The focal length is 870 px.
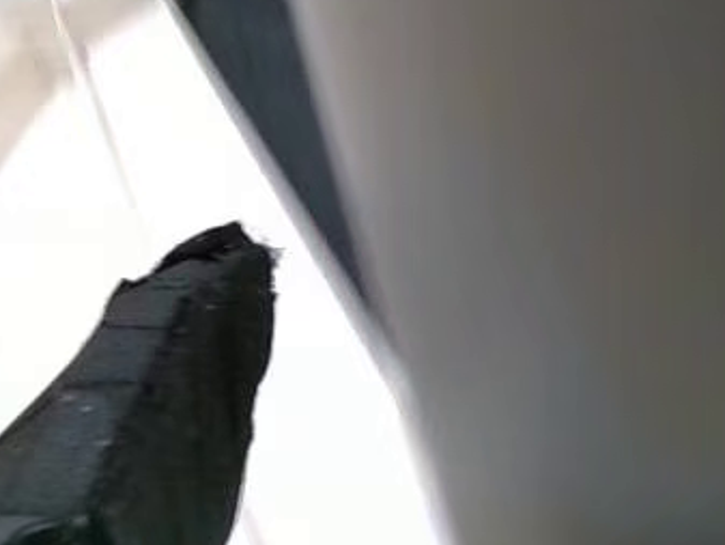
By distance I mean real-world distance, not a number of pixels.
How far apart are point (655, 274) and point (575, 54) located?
0.037ft

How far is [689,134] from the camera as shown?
0.035 m

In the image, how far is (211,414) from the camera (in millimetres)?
82

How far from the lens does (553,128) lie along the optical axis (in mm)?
37

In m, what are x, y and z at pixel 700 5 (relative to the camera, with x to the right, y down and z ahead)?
(0.013, -0.010, 0.031)

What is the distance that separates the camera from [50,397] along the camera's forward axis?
74 mm

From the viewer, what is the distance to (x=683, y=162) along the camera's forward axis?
0.035m

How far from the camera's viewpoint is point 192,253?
4.45 inches

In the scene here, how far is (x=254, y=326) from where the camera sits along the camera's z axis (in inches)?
3.81

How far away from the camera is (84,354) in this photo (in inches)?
3.11

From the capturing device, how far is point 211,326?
85mm

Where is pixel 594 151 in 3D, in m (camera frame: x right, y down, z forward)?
(0.010, -0.005, 0.037)

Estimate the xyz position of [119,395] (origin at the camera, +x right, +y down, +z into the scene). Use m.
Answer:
(-0.019, 0.009, 0.072)
